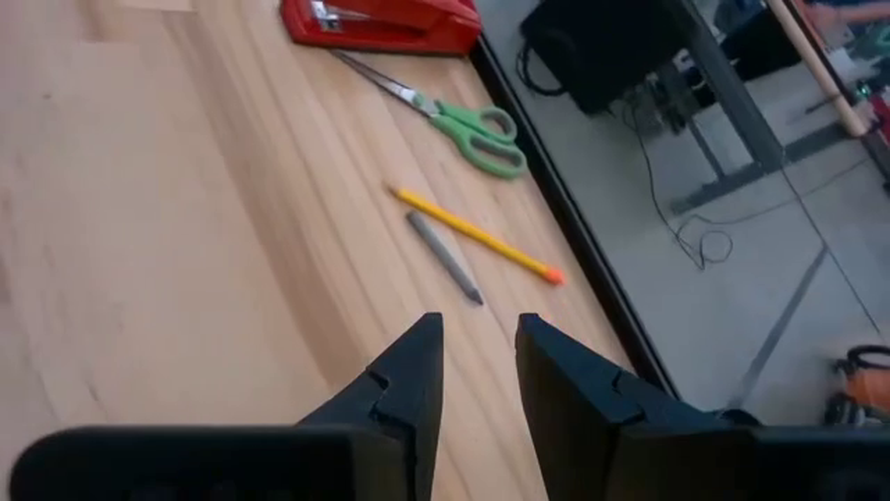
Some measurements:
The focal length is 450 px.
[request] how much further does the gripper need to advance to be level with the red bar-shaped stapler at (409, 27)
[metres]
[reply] 0.339m in the pointing direction.
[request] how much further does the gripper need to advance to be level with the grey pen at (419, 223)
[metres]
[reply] 0.230m in the pointing direction.
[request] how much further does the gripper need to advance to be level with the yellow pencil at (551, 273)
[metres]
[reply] 0.272m in the pointing direction.
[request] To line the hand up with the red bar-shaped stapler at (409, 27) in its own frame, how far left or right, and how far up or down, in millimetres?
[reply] Shift 39mm to the left and 103mm up.
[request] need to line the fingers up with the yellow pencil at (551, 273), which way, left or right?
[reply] Right!
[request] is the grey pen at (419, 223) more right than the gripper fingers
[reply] no
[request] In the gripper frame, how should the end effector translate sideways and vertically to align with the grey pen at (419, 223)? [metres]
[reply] It's 0.028m to the left and 0.042m down.
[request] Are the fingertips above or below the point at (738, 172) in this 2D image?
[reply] In the 2D image, the fingertips are below the point at (738, 172).
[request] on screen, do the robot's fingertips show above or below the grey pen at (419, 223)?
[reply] The robot's fingertips appear below the grey pen at (419, 223) in the photo.
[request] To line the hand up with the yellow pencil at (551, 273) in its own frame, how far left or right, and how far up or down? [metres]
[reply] Go 0.086m to the right and 0.101m down.
